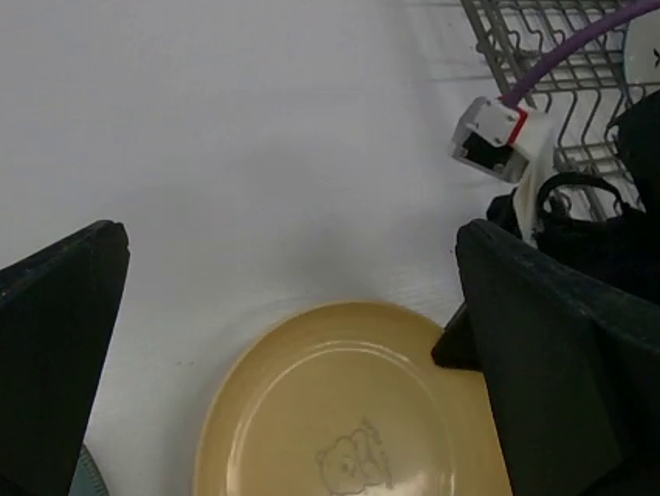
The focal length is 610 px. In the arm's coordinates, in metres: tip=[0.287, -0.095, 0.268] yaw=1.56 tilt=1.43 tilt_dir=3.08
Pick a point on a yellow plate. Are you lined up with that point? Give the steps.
Yellow plate: pixel (336, 425)
Spot straight below the gripper: (183, 396)
Gap right in the image ≈ 0.096 m
Gap up in the image ≈ -0.013 m
Image right, in the arm's axes = (cos(yaw), sin(yaw)) = (cos(1.56), sin(1.56)) = (0.011, 1.000)
Image up, in the arm's axes = (-sin(yaw), cos(yaw)) = (-1.000, 0.011)
Move = gap right × image right + gap up × image up = 0.096 × (0.011, 1.000) + (-0.013) × (-1.000, 0.011) = (0.014, 0.096) m
New position = tip + move = (0.287, -0.095) + (0.014, 0.096) = (0.301, 0.001) m
Length of the move = √(0.014² + 0.096²) = 0.097 m
Lined up (within 0.02 m)? 0.097 ≥ 0.02, so no
